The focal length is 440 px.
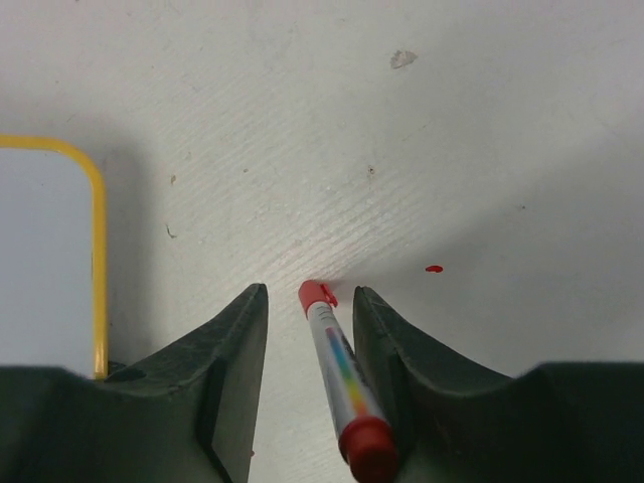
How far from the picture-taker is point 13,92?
262mm

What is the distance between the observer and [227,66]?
0.732 feet

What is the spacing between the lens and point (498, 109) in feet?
0.622

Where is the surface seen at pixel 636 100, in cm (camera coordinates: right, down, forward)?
(12.7, -5.7, 17.6)

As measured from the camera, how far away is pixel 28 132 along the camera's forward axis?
0.850 ft

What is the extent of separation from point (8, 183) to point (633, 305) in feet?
0.911

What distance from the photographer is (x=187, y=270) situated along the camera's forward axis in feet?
0.762

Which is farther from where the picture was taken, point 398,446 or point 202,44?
point 202,44

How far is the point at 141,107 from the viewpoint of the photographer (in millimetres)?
238

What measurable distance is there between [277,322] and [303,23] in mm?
148

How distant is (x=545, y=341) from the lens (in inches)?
7.38

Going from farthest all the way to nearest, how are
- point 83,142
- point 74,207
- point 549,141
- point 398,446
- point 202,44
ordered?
point 83,142 > point 202,44 > point 74,207 > point 549,141 > point 398,446

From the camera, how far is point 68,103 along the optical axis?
0.251 metres

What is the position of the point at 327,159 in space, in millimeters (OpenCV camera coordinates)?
(3, -39, 210)

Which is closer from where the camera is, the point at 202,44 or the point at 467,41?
the point at 467,41

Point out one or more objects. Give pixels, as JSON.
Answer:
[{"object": "marker", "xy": [342, 377]}]

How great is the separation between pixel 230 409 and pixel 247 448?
0.030m

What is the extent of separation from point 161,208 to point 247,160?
56mm
